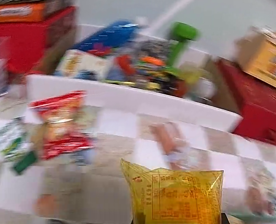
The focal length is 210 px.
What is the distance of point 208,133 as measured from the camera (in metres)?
0.363

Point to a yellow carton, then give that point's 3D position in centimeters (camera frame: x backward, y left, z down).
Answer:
[274,65], at (-51.7, -38.7, -16.5)

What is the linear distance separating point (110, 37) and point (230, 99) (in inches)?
13.41

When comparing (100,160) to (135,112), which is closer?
(100,160)

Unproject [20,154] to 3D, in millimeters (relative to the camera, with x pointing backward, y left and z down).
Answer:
(-230, 149, 43)

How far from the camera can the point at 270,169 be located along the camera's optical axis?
1.098 feet

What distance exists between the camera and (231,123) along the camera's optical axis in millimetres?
393

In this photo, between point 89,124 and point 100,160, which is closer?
point 100,160

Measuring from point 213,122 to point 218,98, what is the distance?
0.122 m

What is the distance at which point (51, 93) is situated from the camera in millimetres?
357

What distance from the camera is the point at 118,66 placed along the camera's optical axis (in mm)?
505

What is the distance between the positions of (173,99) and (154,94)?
3.5 cm

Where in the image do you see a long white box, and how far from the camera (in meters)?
[128, 99], 0.364 meters

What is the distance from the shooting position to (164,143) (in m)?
0.321

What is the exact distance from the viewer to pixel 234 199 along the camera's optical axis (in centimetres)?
27.3

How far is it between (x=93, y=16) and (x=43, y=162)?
18.75 inches

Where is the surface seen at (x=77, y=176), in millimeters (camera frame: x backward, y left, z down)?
(-255, 80, 78)

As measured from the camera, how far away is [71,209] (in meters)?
0.220

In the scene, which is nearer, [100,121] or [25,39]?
[100,121]

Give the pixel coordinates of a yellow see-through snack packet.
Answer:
[172, 190]
